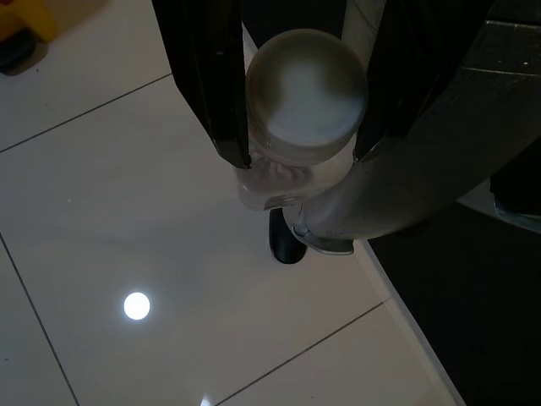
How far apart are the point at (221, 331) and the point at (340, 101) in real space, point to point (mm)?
Roughly 557 mm

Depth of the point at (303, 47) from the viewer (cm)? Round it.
Roughly 9 cm

